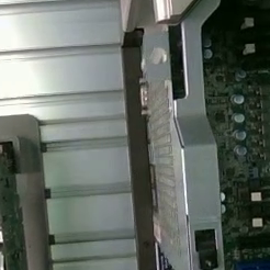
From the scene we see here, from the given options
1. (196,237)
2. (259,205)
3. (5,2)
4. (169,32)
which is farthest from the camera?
(5,2)

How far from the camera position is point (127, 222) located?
0.366 m

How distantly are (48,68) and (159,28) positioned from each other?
10.7 centimetres

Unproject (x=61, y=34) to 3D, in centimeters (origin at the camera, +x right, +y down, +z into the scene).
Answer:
(-6.3, -8.4, 37.2)

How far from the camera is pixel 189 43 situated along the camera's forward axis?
0.223 m

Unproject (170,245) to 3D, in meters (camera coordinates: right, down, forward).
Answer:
(0.022, 0.068, 0.264)

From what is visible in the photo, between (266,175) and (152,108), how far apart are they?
0.381ft

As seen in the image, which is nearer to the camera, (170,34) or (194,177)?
(194,177)

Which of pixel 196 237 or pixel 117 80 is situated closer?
pixel 196 237

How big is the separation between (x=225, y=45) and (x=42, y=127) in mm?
166

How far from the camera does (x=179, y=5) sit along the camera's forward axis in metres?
0.211

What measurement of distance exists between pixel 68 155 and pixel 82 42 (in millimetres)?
96

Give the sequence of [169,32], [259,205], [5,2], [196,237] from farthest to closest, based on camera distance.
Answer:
[5,2] > [259,205] > [169,32] > [196,237]

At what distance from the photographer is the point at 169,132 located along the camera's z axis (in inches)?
9.41

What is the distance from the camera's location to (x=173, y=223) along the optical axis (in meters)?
0.242

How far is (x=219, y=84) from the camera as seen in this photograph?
36.0cm

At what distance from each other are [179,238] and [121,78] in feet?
0.591

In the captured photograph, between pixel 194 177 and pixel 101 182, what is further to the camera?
pixel 101 182

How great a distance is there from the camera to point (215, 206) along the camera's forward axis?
0.667 feet

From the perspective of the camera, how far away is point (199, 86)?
222 millimetres

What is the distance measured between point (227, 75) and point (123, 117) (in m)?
0.092

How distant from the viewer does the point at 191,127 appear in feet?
0.700

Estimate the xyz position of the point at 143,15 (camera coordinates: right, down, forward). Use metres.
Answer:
(0.005, -0.078, 0.295)
